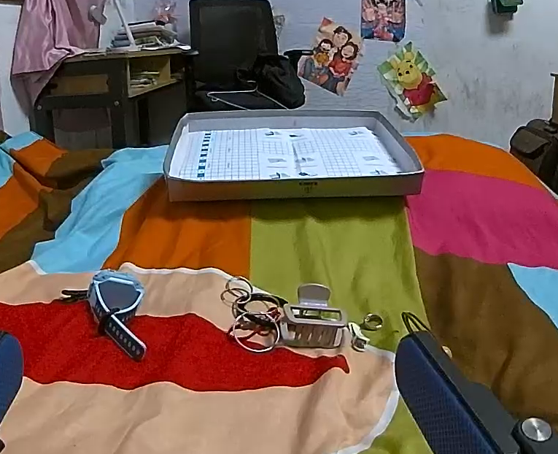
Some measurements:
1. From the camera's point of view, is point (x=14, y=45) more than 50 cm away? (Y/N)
Y
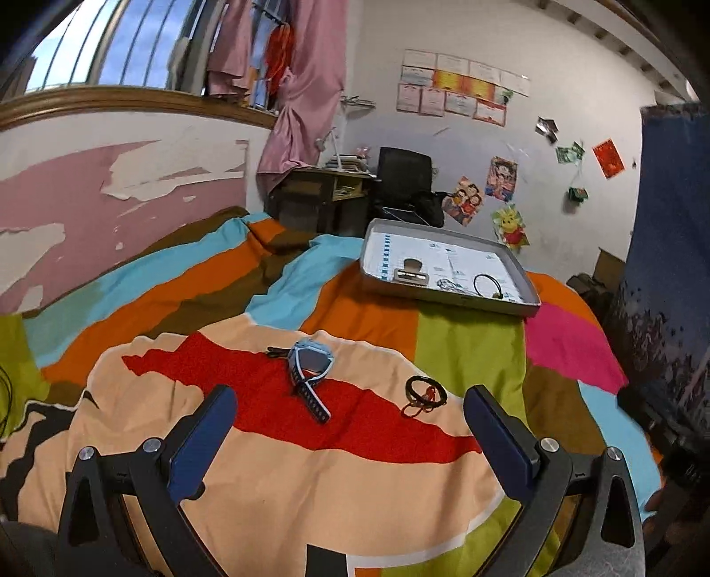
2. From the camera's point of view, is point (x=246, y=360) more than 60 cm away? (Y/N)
N
